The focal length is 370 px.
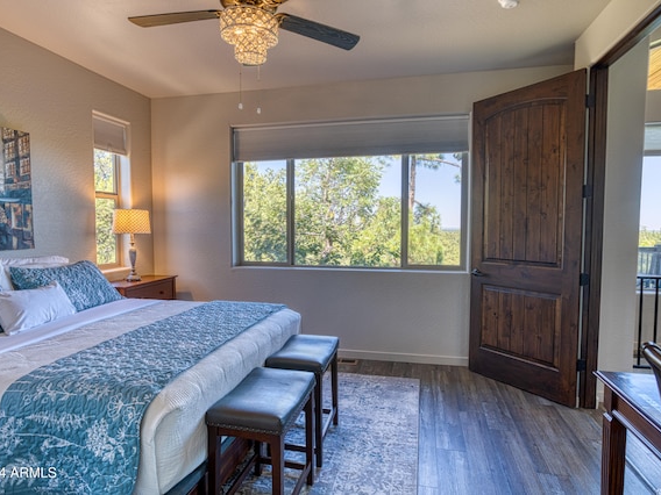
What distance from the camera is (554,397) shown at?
2.71 m

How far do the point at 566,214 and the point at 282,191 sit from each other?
2.62 meters

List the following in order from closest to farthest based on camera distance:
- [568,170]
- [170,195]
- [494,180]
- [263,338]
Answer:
1. [263,338]
2. [568,170]
3. [494,180]
4. [170,195]

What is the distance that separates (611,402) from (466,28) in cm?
247

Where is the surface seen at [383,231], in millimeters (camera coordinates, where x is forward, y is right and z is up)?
(3716, 540, 158)

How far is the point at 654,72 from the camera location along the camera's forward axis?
11.2 ft

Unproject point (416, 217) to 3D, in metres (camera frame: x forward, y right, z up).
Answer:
(3.61, 0.85, 0.29)

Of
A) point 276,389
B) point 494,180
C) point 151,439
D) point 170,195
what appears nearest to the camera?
point 151,439

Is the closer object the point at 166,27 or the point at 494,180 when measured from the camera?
the point at 166,27

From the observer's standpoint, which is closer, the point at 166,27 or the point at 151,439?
the point at 151,439

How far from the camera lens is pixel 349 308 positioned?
3729mm

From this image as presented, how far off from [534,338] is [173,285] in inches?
136

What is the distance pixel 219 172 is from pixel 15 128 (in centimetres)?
163

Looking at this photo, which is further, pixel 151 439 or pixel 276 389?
pixel 276 389

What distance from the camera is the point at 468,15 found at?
2418mm

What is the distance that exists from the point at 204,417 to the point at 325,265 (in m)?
2.46

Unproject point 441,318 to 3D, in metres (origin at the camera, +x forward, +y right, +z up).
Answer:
(3.51, 1.07, -0.69)

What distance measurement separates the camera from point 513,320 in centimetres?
300

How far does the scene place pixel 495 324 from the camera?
3.15 metres

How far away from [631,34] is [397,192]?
202cm

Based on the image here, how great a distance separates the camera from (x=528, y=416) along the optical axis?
2527mm

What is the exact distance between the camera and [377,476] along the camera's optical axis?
195 cm

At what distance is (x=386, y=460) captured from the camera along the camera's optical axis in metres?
2.08
